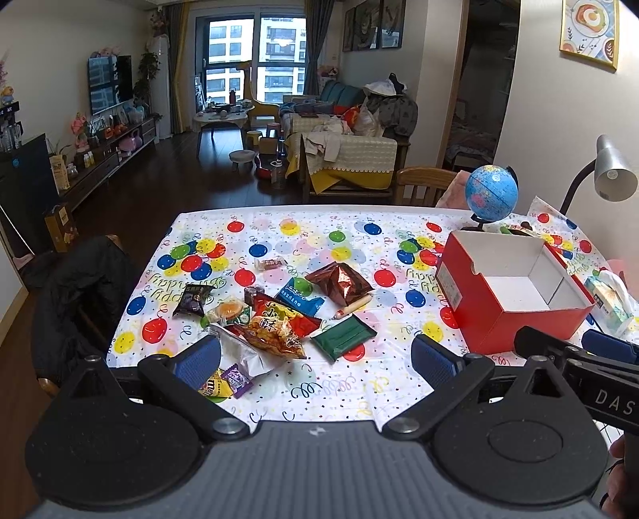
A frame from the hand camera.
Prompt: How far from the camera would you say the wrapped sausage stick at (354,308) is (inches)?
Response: Estimated at 19 in.

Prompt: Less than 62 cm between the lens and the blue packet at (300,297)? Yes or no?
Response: Yes.

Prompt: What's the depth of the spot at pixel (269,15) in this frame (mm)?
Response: Close to 3396 mm.

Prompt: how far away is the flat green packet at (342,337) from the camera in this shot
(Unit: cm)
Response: Roughly 43 cm.

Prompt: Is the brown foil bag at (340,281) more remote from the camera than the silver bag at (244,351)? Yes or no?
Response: Yes.

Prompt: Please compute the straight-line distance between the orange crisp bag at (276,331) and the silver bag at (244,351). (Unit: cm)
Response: I'd say 5 cm.

